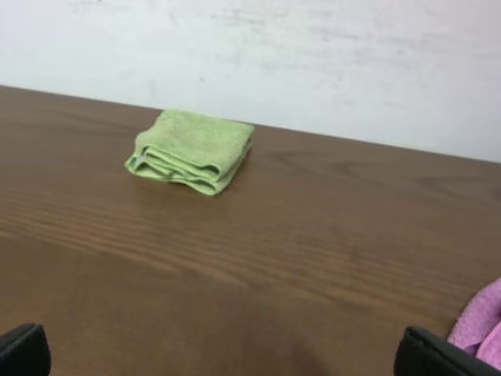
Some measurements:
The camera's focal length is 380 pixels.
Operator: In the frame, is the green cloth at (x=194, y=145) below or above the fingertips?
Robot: In the frame, the green cloth at (x=194, y=145) is above the fingertips.
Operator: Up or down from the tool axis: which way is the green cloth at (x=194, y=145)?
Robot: Go down.
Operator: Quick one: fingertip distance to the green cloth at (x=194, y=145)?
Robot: Something like 393 millimeters.
